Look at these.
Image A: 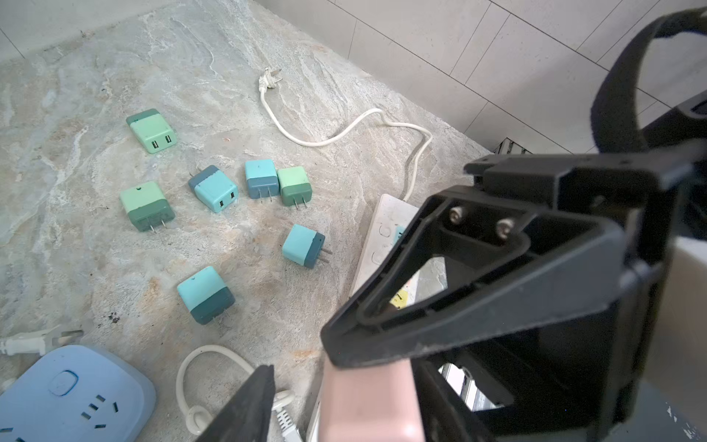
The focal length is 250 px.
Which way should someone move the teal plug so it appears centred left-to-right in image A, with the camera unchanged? right
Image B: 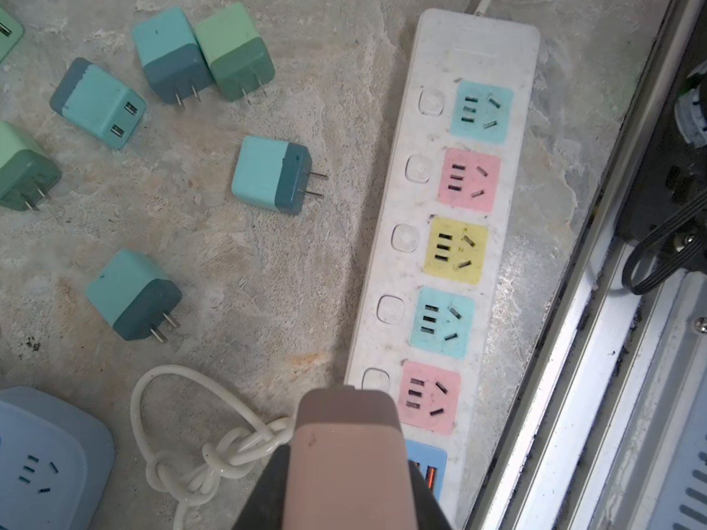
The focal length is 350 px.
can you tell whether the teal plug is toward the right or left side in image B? left
